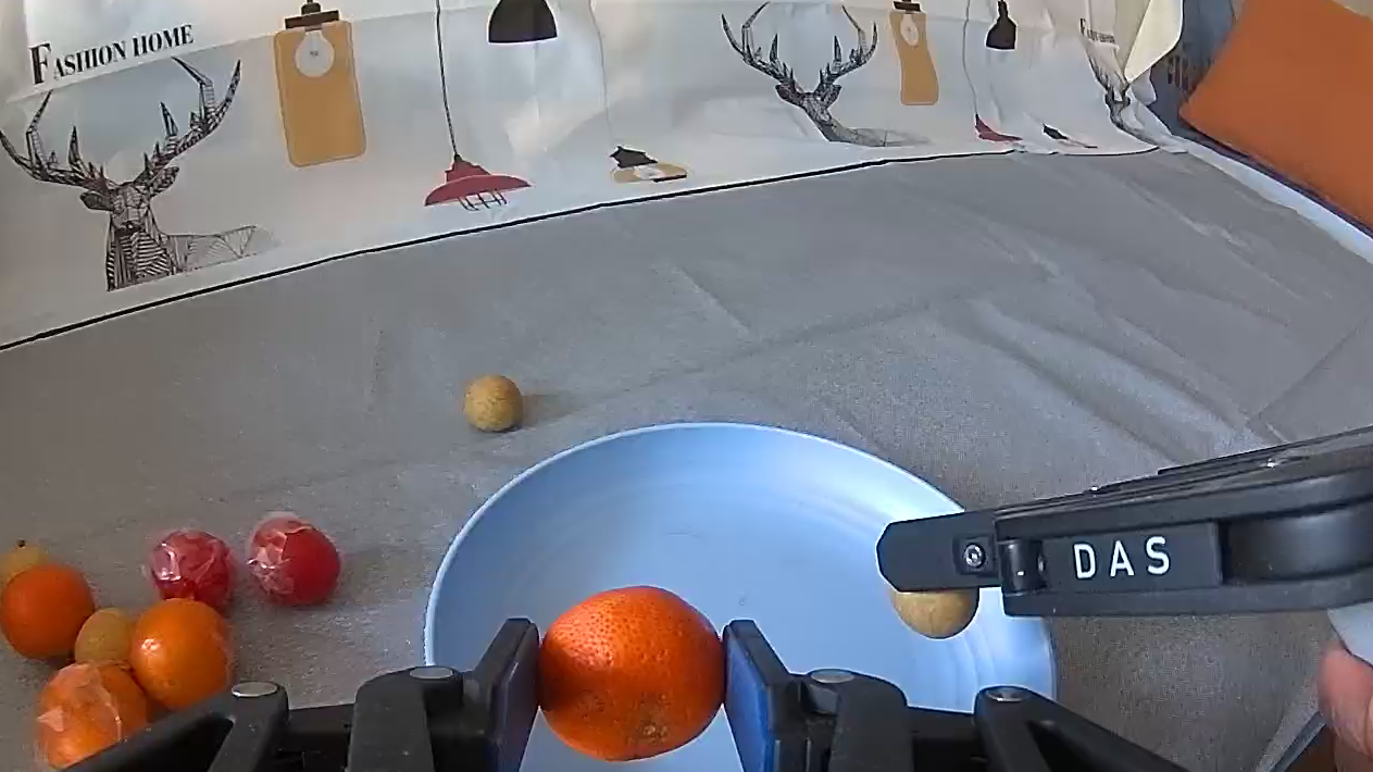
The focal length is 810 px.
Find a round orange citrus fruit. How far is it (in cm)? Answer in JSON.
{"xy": [631, 668], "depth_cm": 13.6}
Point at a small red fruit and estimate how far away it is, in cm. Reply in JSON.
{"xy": [291, 560], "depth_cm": 25.6}
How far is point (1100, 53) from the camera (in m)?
0.933
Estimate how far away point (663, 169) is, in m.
0.615
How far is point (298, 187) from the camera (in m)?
0.531
